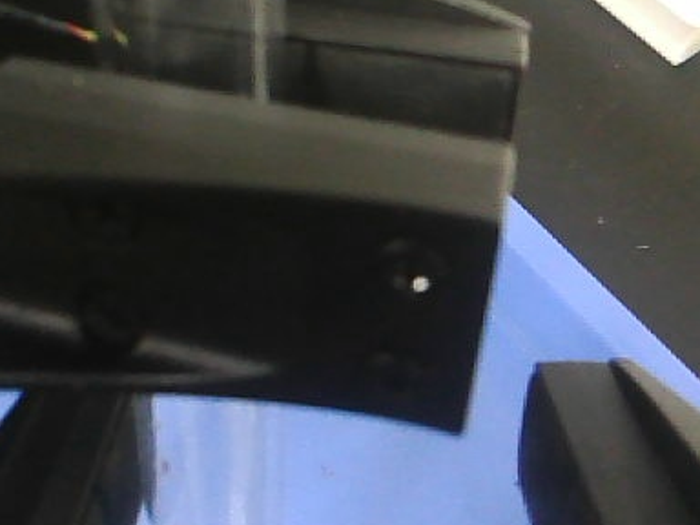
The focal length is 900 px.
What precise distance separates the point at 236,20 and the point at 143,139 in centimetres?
1.8

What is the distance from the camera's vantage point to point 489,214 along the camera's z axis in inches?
2.71

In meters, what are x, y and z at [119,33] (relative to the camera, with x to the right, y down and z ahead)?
(-0.021, -0.021, 0.083)

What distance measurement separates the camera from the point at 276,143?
0.073 meters

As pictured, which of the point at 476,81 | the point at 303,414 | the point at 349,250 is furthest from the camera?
the point at 303,414

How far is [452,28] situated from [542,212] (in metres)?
0.269

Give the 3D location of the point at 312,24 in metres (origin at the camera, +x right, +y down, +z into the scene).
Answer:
(-0.004, -0.028, 0.103)

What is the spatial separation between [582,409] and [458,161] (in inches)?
1.59

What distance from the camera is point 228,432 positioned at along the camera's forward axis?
0.357 feet

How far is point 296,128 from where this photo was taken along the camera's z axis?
7.5 centimetres

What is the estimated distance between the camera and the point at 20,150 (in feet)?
0.226

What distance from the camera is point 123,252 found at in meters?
0.073

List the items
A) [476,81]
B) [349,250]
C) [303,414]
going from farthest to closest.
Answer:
1. [303,414]
2. [476,81]
3. [349,250]

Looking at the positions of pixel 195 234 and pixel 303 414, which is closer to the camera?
pixel 195 234

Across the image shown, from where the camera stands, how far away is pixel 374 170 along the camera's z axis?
71mm

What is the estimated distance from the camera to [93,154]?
0.227ft

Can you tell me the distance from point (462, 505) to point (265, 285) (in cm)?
26.2

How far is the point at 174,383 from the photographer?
0.079 m

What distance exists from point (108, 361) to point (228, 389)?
1.1 centimetres

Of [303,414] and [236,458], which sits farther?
[303,414]

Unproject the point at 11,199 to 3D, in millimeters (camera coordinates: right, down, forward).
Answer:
(-26, -5, 70)

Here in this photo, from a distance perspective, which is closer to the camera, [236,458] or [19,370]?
[19,370]

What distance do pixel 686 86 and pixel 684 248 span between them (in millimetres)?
83
